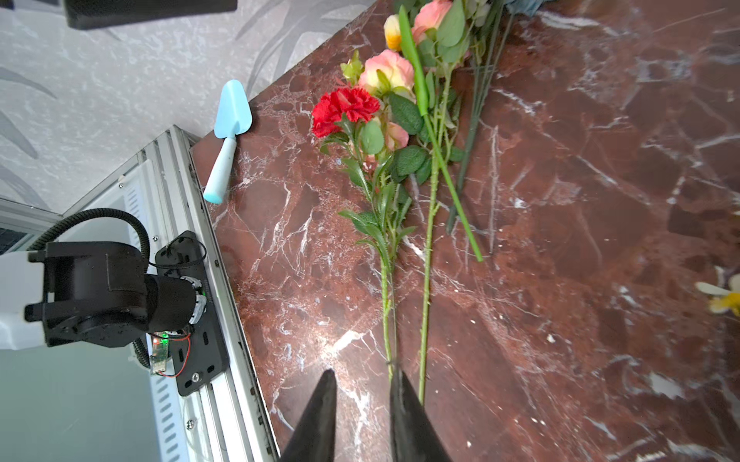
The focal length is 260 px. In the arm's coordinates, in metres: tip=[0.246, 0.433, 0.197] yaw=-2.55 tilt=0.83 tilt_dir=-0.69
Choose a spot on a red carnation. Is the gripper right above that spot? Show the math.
Red carnation: pixel (350, 101)
Spot straight below the gripper: (416, 347)
Gap right in the image: about -0.042 m
Gap up in the image: about 0.216 m
Image right, in the arm's axes = (cos(yaw), sin(yaw)) = (cos(-2.55), sin(-2.55)) = (-0.830, -0.558)
Image up, in the arm's axes = (-sin(yaw), cos(yaw)) = (0.558, -0.830)
Move = gap right * image right + gap up * image up = -0.042 * (-0.830, -0.558) + 0.216 * (0.558, -0.830) = (0.155, -0.156) m
Target = tip + move = (0.246, 0.433) + (0.155, -0.156) = (0.401, 0.277) m
Distance to move = sqrt(0.155^2 + (-0.156)^2) = 0.220 m
Lined up (within 0.02 m)? 0.220 >= 0.02, so no
